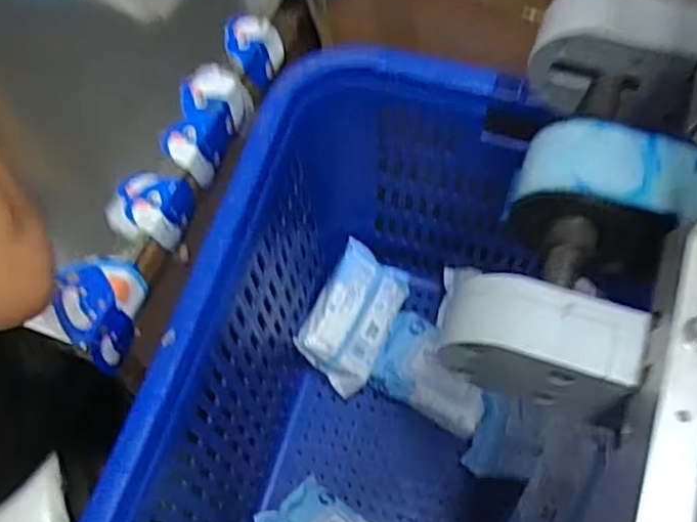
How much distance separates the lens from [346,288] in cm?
87.1

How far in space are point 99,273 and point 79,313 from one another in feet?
0.12

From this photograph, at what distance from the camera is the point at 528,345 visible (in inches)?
14.00

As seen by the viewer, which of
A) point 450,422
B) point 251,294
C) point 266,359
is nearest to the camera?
point 251,294

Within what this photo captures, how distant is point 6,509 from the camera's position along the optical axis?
2.188ft

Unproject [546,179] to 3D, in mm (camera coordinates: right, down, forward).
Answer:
(115, -47, 414)

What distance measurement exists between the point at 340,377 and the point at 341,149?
28.3 cm

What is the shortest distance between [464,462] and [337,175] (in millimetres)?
374

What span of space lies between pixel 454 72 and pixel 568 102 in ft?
0.68

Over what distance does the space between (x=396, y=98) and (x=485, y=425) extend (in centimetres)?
39.4

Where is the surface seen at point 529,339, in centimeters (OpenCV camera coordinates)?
(9.3, 4.0, 35.6)

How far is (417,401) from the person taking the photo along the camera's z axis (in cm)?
85.8

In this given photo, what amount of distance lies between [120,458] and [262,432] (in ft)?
0.99

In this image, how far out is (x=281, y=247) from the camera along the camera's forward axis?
740mm

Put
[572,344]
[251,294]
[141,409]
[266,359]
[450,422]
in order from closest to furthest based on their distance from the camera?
[572,344] → [141,409] → [251,294] → [266,359] → [450,422]

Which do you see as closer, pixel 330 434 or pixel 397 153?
pixel 397 153

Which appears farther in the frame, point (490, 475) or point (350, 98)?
point (490, 475)

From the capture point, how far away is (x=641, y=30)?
444 mm

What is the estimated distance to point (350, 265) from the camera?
0.89 m

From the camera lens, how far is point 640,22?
17.68 inches

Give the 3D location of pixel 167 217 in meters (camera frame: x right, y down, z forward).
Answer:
(-0.160, -0.038, 0.626)

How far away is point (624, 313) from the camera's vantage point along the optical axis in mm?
363
